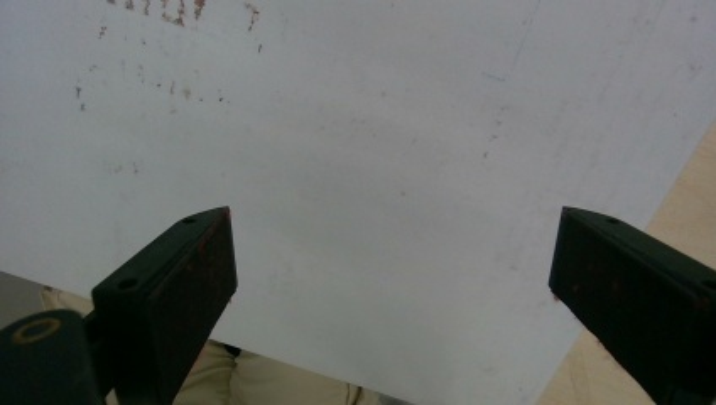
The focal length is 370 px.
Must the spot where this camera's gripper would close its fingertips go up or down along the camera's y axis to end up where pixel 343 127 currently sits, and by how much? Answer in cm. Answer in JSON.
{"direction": "up", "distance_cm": 5.5}

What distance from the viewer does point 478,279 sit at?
0.260 metres

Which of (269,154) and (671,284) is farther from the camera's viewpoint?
(269,154)

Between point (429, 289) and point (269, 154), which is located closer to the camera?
point (269, 154)

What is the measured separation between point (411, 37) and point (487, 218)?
125 mm

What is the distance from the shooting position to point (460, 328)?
0.896 ft

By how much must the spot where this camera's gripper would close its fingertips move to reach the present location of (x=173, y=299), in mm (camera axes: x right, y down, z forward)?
(-43, 11, -45)

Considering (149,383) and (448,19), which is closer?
(149,383)

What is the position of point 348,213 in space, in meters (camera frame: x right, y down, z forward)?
(-0.006, 0.008, 0.254)

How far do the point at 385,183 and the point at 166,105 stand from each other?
15.4 cm

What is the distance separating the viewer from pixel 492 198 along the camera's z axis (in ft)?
0.792

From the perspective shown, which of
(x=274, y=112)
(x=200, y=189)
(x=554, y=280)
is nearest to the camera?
(x=554, y=280)

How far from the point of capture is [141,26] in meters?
0.227

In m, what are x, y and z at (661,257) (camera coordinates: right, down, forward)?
(0.056, 0.010, 0.068)

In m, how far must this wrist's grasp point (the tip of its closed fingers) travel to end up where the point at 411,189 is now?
0.136

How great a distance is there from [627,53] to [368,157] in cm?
16.1

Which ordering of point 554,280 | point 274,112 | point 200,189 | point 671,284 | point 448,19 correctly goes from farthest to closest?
point 200,189 > point 274,112 > point 448,19 > point 554,280 > point 671,284

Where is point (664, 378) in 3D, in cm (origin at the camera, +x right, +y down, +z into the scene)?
(5.4, 3.1, 6.5)

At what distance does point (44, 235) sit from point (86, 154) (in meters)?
0.081

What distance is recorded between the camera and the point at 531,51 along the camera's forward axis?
213 millimetres

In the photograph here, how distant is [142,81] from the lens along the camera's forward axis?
0.238 m

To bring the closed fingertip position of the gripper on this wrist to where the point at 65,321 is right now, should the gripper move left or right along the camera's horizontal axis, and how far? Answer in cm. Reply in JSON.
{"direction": "left", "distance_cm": 5.6}

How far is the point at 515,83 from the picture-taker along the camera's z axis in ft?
0.717

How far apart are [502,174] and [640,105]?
87mm

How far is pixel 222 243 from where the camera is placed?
0.088 m

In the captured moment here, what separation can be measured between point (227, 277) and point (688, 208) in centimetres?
29.2

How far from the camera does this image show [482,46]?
214mm
